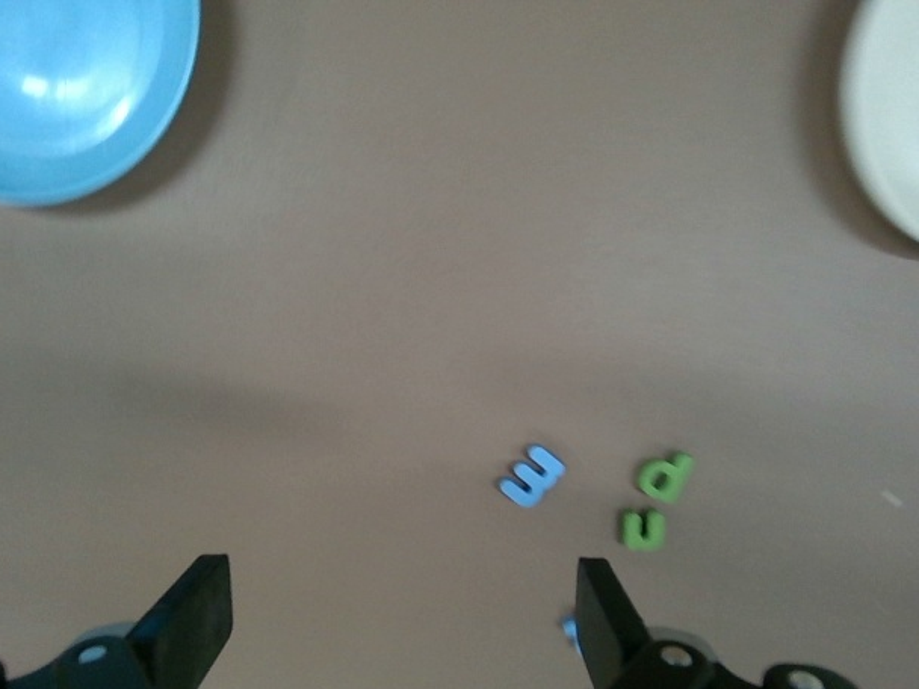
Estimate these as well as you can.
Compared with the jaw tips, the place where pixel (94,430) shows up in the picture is higher.
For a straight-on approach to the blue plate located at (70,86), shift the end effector 7.5 in left and 7.9 in up.
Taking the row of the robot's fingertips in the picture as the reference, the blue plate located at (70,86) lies above it.
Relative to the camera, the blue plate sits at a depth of 12.4 in.
